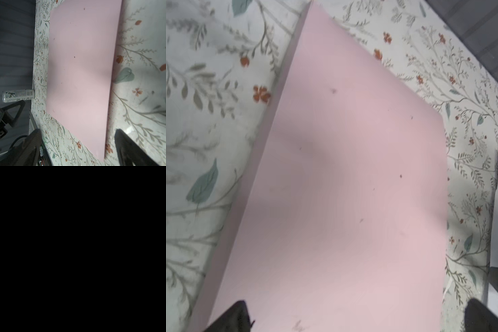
Q: Straight-line distance, gripper fingertips to the folder near (347, 191)?
A. 6.2 cm B. 1.4 cm C. 13.1 cm D. 2.9 cm
A: C
